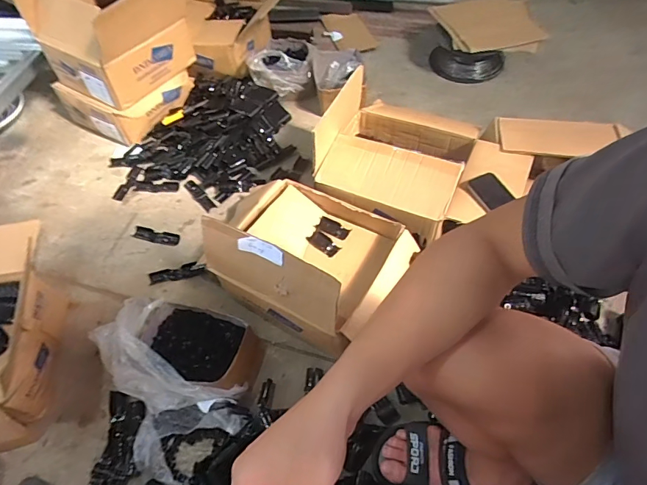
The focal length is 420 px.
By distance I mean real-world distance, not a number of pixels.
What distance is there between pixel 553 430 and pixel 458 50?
1182 millimetres

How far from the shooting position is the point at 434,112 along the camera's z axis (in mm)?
1287

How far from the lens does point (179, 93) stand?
1.278 meters

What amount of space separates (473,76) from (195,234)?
1.022 metres

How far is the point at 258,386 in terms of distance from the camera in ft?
2.766

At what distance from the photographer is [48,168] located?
1.223 m

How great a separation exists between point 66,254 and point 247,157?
20.53 inches

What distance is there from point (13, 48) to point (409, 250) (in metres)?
1.408

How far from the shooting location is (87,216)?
3.654 ft

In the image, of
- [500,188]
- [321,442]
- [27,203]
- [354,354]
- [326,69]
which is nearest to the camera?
[321,442]

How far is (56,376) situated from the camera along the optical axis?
0.852 meters

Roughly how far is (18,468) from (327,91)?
1.116 metres

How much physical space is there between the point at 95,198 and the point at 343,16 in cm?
111.4

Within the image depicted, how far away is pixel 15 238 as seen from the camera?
3.014ft

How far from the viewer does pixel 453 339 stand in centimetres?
38.5

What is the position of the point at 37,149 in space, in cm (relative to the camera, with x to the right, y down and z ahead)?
(-87.6, -28.4, 127.4)

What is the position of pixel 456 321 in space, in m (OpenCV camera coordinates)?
(0.123, 0.073, 0.387)

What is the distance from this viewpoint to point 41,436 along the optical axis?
0.809 metres

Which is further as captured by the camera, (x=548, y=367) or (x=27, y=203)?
(x=27, y=203)

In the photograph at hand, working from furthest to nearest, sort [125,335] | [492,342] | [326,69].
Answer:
[326,69] → [125,335] → [492,342]

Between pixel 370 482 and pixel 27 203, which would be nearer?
pixel 370 482

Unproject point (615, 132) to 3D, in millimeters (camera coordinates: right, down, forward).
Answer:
(749, -282, 1067)

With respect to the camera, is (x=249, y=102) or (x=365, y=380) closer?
(x=365, y=380)
